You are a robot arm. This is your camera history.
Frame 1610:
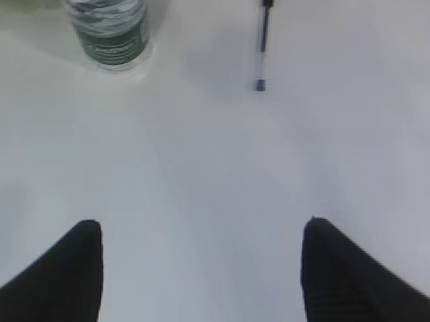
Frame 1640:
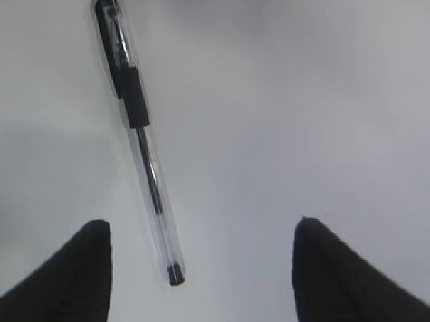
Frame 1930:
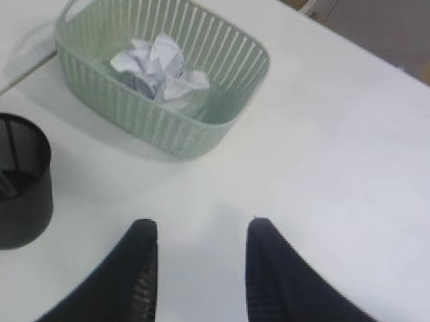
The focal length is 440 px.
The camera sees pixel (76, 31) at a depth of 46 centimetres.
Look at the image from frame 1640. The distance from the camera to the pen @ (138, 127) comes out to 22 centimetres.
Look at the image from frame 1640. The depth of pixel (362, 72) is 23 centimetres.
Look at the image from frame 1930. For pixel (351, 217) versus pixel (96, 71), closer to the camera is pixel (96, 71).
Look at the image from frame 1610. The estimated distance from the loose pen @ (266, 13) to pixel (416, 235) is 23 centimetres.
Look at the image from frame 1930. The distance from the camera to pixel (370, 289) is 47 centimetres.
